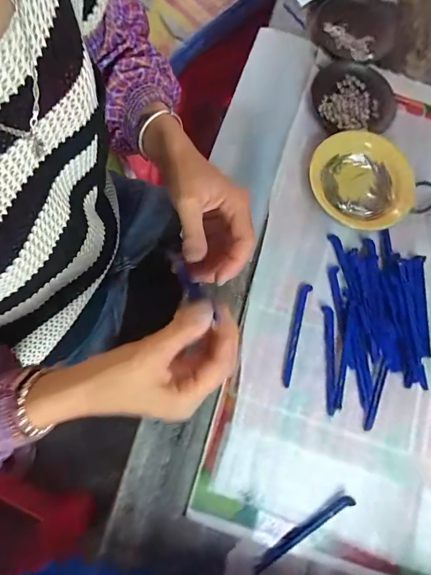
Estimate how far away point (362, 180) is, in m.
0.46
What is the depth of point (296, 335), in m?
0.42
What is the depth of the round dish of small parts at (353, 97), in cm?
49.5
